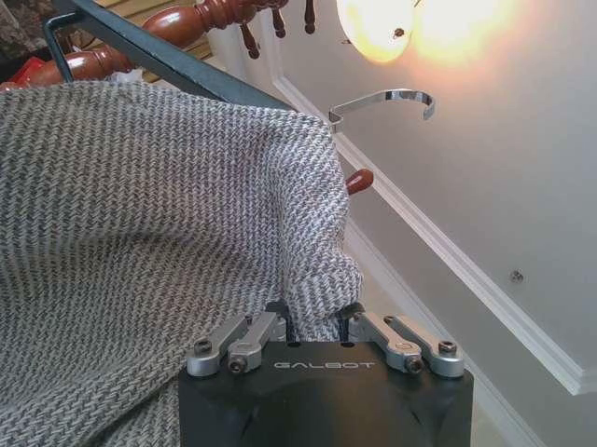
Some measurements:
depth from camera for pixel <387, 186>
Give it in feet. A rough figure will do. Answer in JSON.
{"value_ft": 11}
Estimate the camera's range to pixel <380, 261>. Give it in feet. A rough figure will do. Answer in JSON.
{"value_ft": 13}
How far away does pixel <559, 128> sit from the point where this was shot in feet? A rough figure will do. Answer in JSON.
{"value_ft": 5}
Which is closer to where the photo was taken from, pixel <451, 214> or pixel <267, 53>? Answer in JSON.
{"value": "pixel <451, 214>"}
